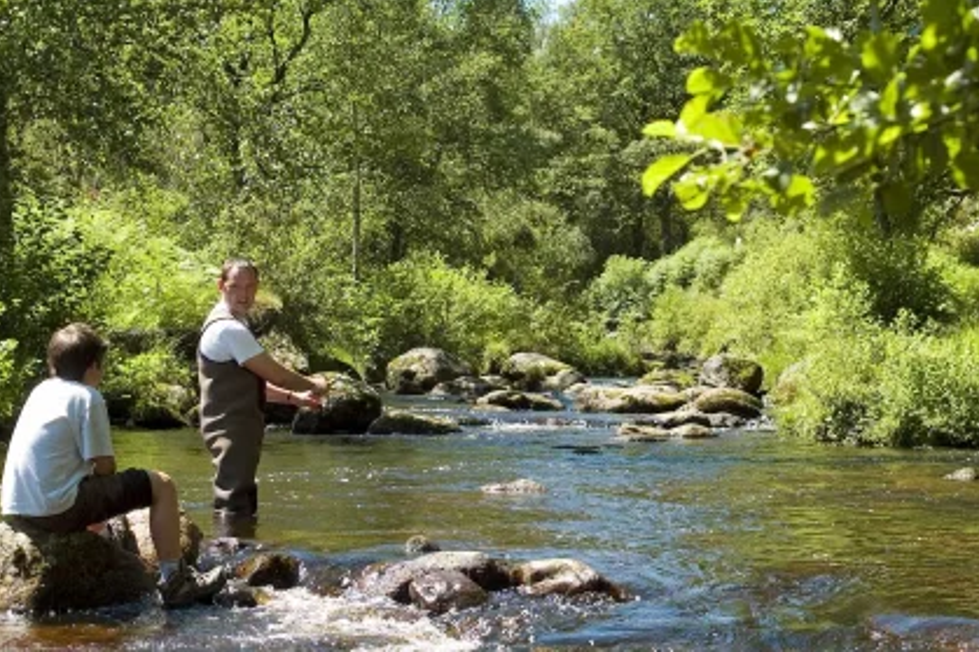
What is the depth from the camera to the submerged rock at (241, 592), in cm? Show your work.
Edges: (214, 600), (262, 600)
Physical size across the view ≈ 26.6 cm
Apparent size = 262 - 214 = 48 px
Focal length ≈ 1490 px
Depth = focal length × physical size / apparent size = 1490 × 26.6 / 48 = 825.7 cm
